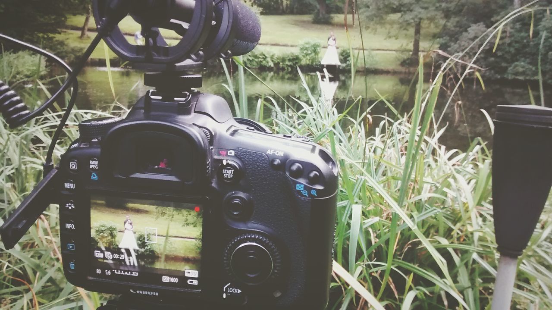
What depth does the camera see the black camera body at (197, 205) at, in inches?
The black camera body at (197, 205) sits about 10.3 in away.
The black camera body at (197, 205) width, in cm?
Something like 14.6 cm.
